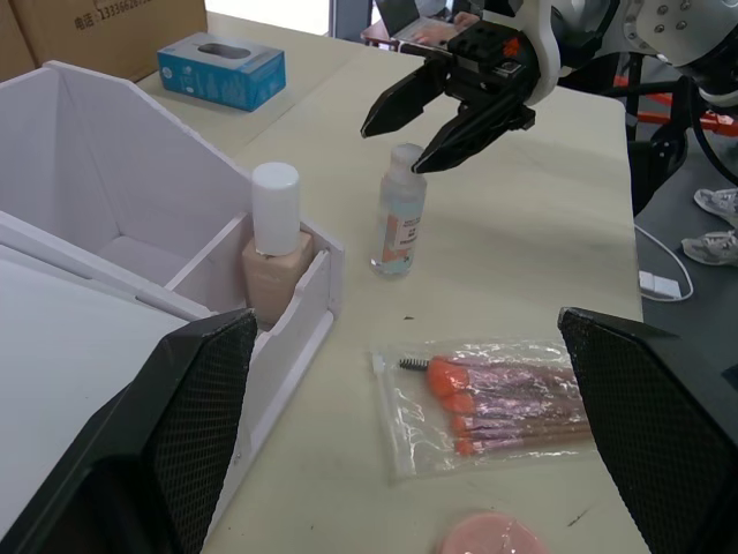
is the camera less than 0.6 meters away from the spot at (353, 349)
Yes
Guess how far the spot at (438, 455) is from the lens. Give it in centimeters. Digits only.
25.4
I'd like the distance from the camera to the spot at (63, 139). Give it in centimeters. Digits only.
26.4
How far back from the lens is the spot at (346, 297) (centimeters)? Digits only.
34.0
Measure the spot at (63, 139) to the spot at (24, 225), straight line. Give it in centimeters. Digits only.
12.6
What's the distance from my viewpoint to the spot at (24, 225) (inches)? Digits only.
6.6
